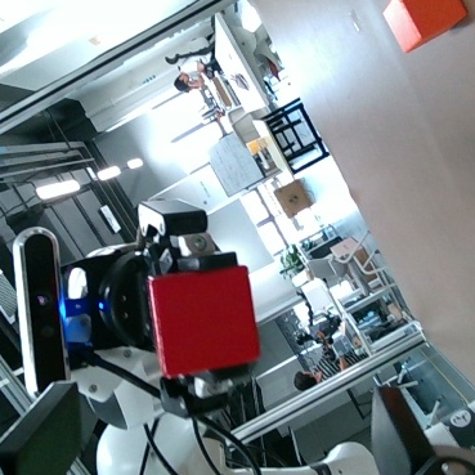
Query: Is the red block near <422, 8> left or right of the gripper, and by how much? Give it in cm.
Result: right: 15.5 centimetres
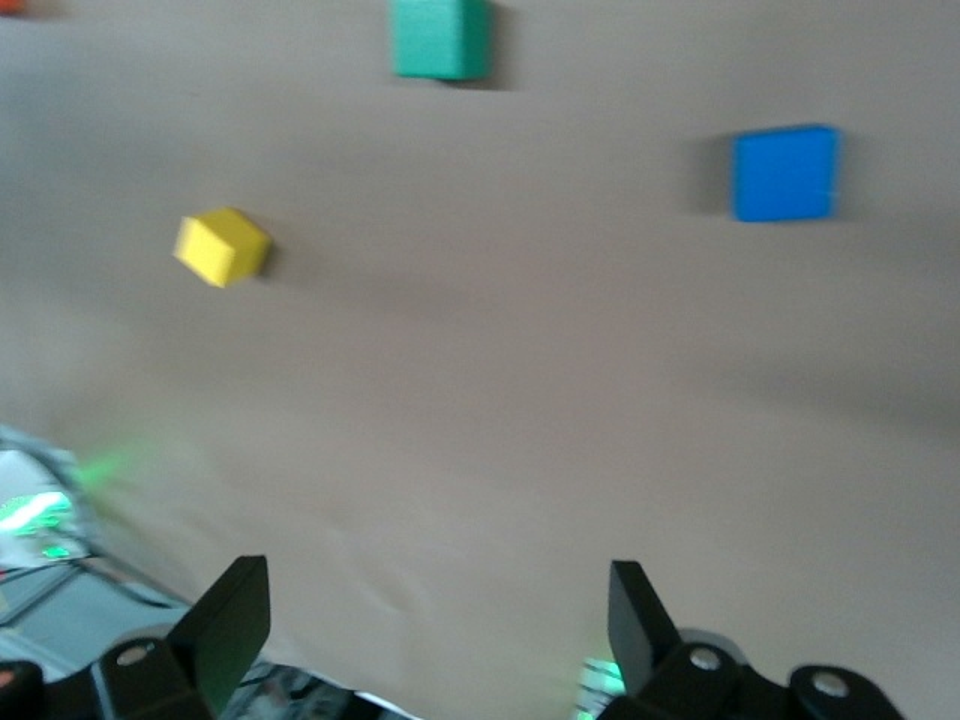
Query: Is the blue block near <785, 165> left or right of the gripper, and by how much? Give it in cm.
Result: right: 18.5 centimetres
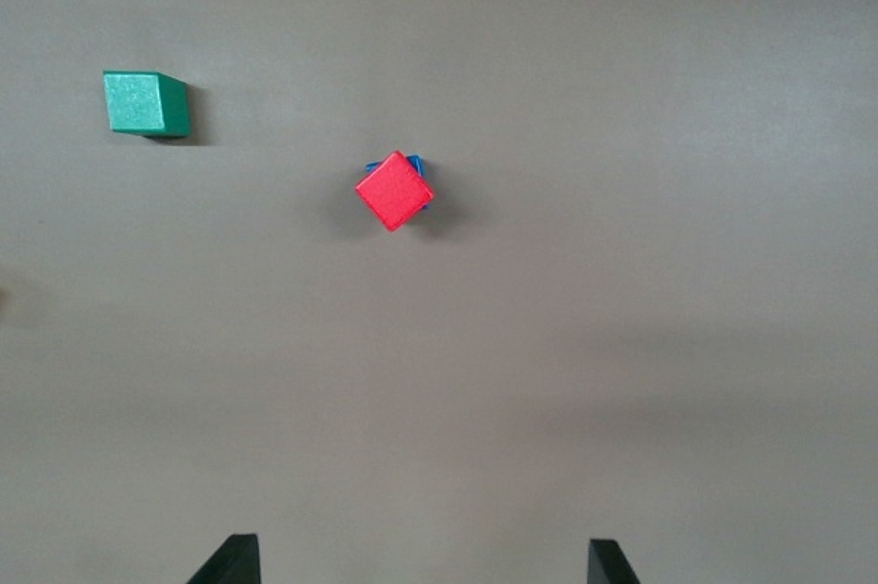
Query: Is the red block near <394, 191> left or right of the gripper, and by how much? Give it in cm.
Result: left: 4.7 centimetres
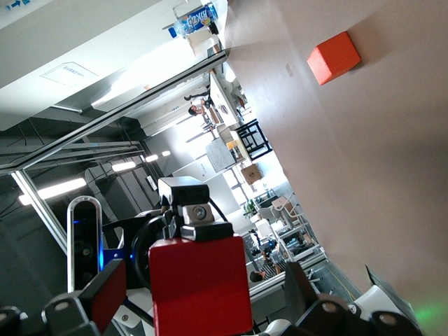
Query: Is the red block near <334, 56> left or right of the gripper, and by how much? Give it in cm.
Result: right: 16.8 centimetres
